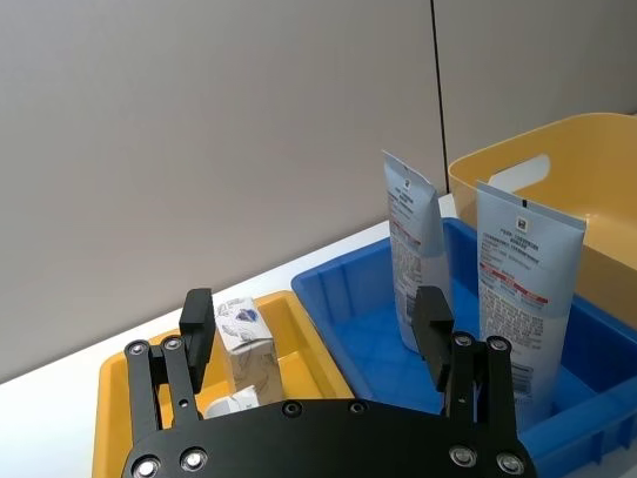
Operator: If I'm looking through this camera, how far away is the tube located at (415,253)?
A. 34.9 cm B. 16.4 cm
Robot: A. 34.9 cm
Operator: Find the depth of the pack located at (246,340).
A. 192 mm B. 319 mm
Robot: B. 319 mm
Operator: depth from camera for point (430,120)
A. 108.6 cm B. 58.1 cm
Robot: B. 58.1 cm
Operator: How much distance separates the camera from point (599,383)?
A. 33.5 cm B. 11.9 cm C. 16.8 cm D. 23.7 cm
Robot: A. 33.5 cm
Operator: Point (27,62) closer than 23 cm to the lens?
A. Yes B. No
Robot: B. No
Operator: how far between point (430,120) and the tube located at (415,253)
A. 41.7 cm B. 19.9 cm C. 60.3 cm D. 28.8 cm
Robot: D. 28.8 cm
